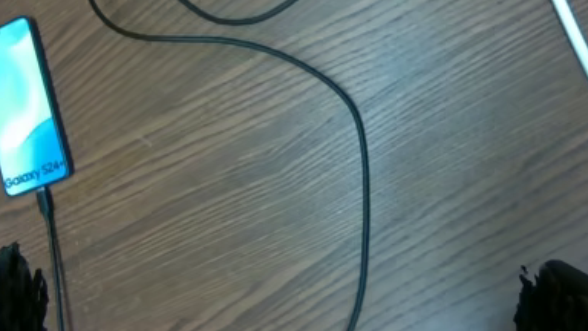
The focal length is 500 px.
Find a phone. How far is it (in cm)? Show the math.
Position in the image: (8, 52)
Edge pixels: (1, 26), (39, 186)
Size in the image = √((39 − 1)² + (186 − 26)²) = 164 px
Actual size ≈ 15.5 cm
Distance from the camera = focal length × actual size / size in the image = 500 × 15.5 / 164 = 47.3 cm
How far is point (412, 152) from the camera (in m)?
0.371
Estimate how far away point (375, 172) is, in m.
0.378
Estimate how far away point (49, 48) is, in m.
0.462
